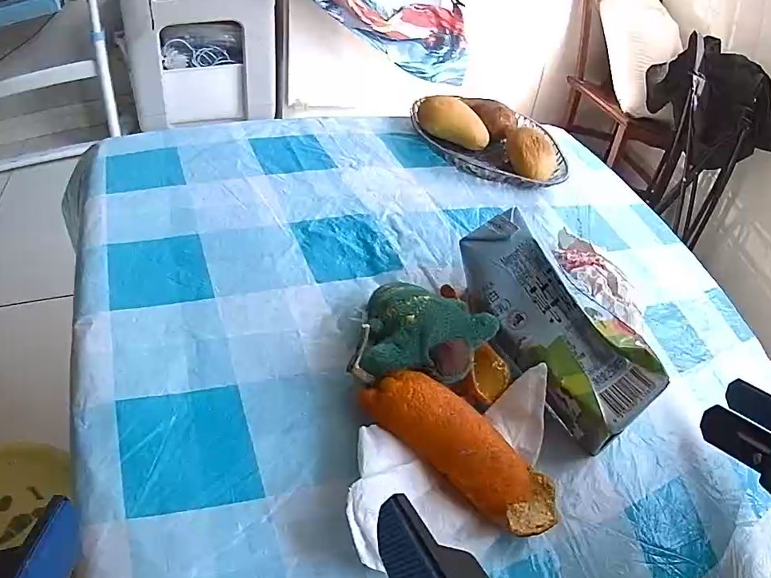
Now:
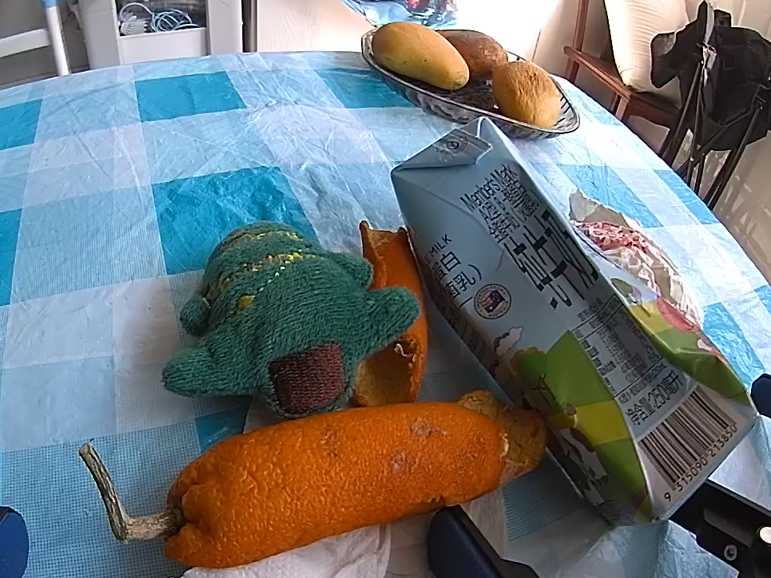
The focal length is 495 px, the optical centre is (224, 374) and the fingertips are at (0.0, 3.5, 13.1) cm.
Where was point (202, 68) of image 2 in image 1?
[295, 130]
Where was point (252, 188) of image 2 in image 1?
[356, 228]
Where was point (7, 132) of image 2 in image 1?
[158, 173]
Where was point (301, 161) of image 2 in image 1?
[383, 210]
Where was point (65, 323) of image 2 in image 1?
[260, 311]
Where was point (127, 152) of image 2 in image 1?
[263, 198]
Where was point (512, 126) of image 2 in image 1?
[520, 181]
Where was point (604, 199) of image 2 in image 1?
[584, 232]
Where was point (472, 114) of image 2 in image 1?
[492, 174]
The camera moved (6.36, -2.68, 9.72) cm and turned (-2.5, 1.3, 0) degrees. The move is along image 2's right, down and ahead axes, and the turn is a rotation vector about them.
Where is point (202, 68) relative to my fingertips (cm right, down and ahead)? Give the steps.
In image 1: (295, 130)
Lens distortion: too large to triangulate
Depth by eye: about 26.2 cm
Right of the camera: about -1.4 cm
Down from the camera: about -18.8 cm
Offset = (right, down, depth) - fingertips = (-1.4, -18.8, 26.2) - (0.0, 3.5, 13.1) = (-1.4, -22.3, 13.1) cm
Would the fingertips close on that exact spot? no
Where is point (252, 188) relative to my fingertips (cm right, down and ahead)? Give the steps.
In image 1: (356, 228)
Lens distortion: too large to triangulate
Depth by eye: about 19.0 cm
Right of the camera: about 1.1 cm
Down from the camera: about -7.5 cm
Offset = (right, down, depth) - fingertips = (1.1, -7.5, 19.0) - (0.0, 3.5, 13.1) = (1.1, -11.0, 5.9) cm
Would the fingertips close on that exact spot? no
